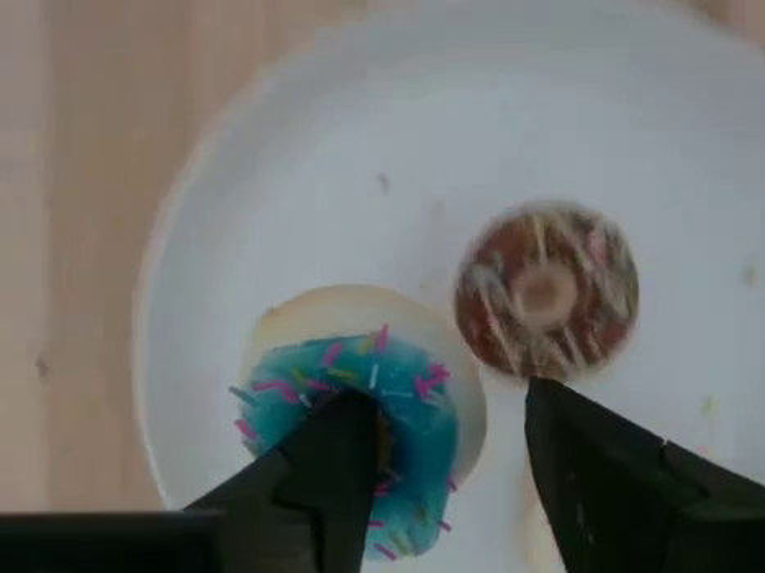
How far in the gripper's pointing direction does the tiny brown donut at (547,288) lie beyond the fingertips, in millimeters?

30mm forward.

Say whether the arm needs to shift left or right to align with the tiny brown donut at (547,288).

Looks like right.

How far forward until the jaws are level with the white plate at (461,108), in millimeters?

About 57mm along the axis.

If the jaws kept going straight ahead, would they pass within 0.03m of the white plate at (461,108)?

nope

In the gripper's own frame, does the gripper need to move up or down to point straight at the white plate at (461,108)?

Move the gripper up.

